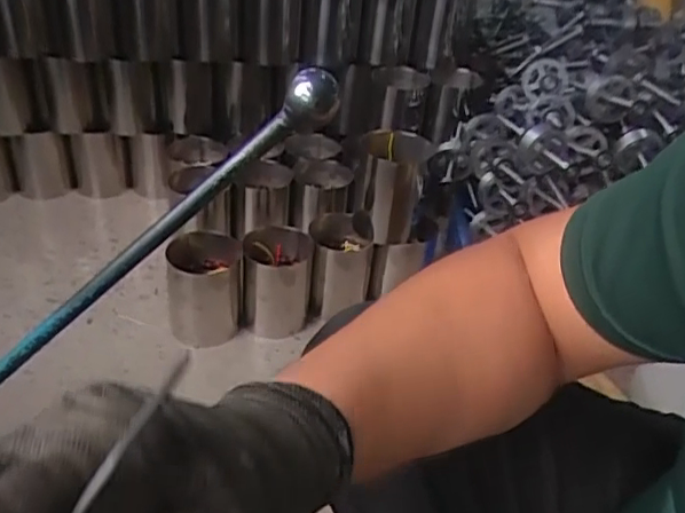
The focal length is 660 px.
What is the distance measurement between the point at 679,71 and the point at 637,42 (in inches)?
4.36

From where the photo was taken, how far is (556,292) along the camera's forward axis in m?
0.398

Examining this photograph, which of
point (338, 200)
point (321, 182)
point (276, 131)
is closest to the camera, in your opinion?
point (276, 131)

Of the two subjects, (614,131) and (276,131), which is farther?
(614,131)

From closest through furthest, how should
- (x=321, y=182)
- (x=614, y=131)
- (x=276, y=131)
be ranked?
(x=276, y=131) → (x=614, y=131) → (x=321, y=182)

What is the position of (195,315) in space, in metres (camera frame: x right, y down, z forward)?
(-0.244, 0.098, 1.098)

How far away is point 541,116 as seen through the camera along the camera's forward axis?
1104 millimetres

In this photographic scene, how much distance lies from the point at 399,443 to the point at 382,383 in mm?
37

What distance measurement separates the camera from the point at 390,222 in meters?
1.217

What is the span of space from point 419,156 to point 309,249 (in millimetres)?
245

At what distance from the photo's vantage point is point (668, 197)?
0.322m

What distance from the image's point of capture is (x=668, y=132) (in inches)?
42.34

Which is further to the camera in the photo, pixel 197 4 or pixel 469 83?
pixel 469 83

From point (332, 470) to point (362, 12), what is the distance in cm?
130.8

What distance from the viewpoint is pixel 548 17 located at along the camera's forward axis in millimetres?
1690

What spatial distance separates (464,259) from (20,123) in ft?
4.040

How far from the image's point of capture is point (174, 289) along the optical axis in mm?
1091

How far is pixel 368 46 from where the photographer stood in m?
1.526

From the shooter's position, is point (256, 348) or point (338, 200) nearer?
point (256, 348)

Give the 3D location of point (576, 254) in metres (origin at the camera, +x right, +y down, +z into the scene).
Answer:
(0.131, -0.001, 0.371)

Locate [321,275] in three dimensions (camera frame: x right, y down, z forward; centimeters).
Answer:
(-3.7, 3.3, 116.1)

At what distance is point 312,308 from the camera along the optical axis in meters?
1.200

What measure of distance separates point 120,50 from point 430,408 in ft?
3.859
